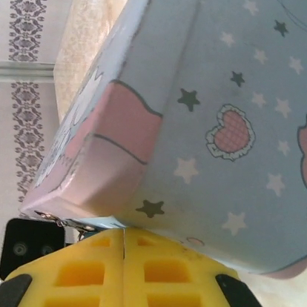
[INFO] distance from fingertips to the tin at <242, 121>: 2 inches
